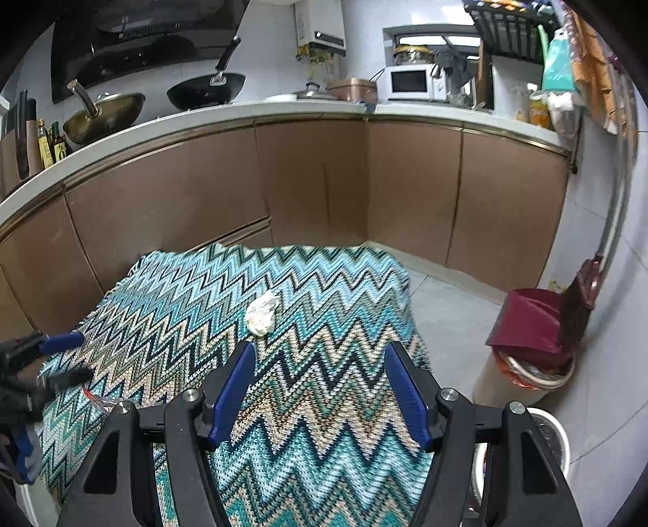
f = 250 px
What's the range from the camera to the maroon dustpan at (x=526, y=320)? Tell me briefly. Answer: Approximately 48.0 centimeters.
Which is closest to the camera between pixel (x=250, y=457) and the tan bin at (x=497, y=381)? Tell me briefly. Answer: Pretty sure it's pixel (x=250, y=457).
Please determine how far apart the tan bin at (x=497, y=381) and the maroon dustpan at (x=526, y=320) are. Tell me briefly. Answer: Around 17.5 centimeters.
how much further back is pixel (x=152, y=303) compared to pixel (x=285, y=396)
Tell me briefly. Answer: Approximately 14.1 centimeters.
Tell me: pixel (x=341, y=75) or the crumpled white paper ball at (x=261, y=312), which is nearer the camera? Tell me briefly. Answer: The crumpled white paper ball at (x=261, y=312) is nearer.
Let me check the distance from the crumpled white paper ball at (x=261, y=312) to pixel (x=493, y=191). Tell me briefly. Answer: Somewhere around 94.3 centimeters.
